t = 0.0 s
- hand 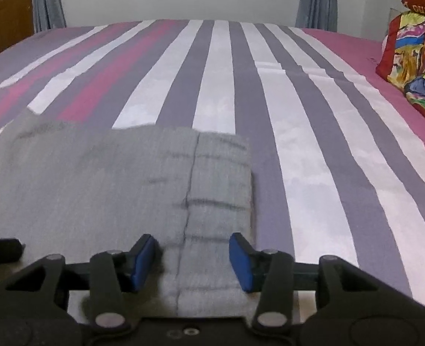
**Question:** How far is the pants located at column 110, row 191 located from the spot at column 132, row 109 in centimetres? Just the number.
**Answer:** 21.2

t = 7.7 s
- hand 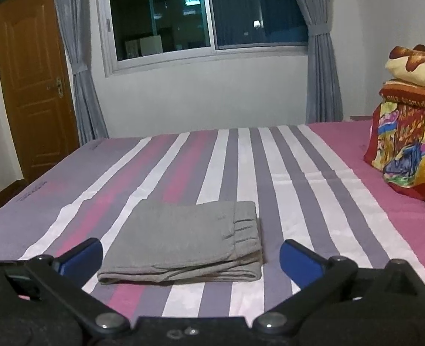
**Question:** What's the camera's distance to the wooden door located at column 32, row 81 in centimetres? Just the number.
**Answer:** 201.0

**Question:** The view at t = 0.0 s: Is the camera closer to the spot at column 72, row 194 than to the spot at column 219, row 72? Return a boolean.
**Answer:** true

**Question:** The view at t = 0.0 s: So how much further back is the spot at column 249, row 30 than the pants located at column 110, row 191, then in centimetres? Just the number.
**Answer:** 67.5

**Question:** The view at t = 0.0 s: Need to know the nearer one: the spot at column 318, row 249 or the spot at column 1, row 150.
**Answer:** spot at column 318, row 249

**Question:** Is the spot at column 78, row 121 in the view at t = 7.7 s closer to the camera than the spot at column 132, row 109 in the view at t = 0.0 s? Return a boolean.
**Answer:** false

